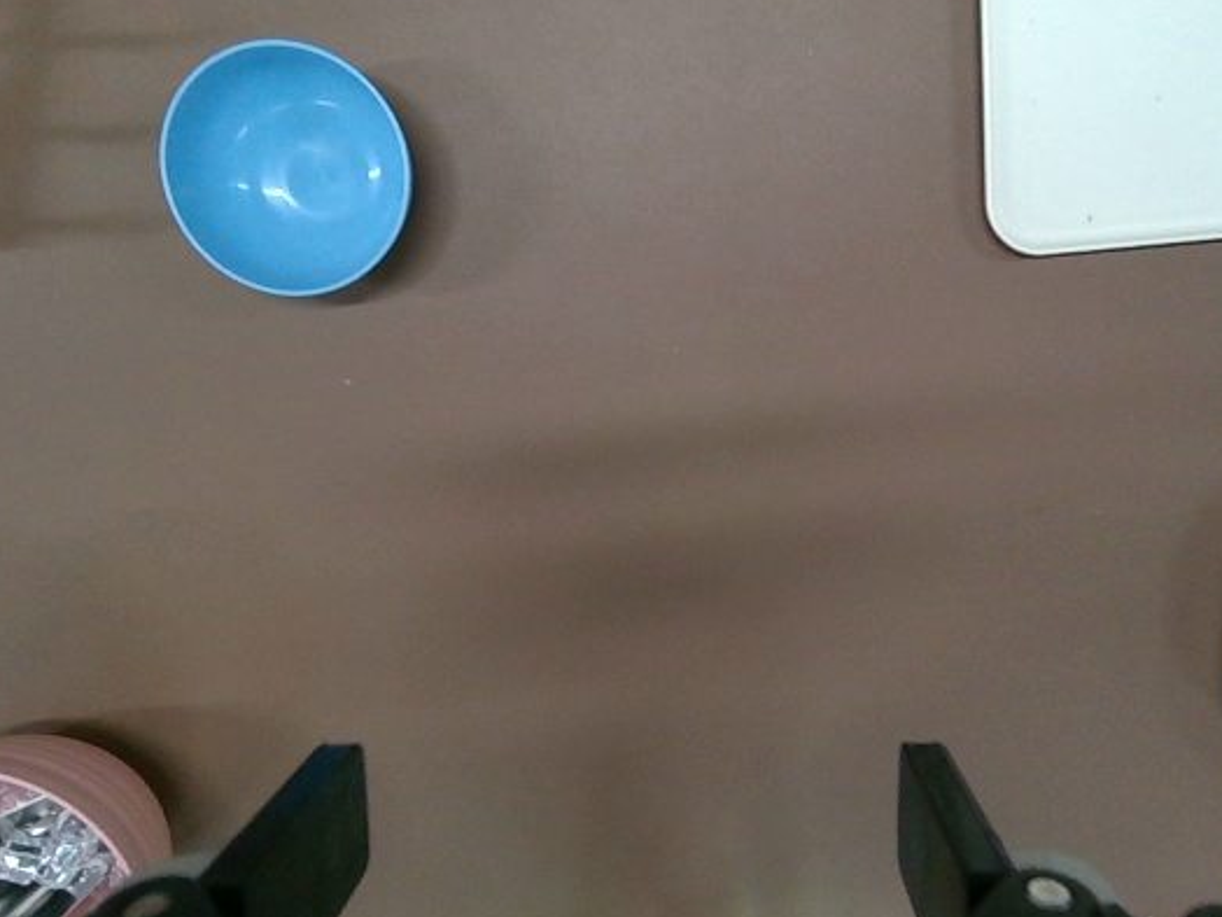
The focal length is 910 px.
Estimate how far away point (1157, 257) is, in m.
0.556
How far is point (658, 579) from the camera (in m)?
0.595
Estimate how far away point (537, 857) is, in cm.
63.9
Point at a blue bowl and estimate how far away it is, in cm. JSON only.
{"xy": [283, 148], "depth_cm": 51.8}
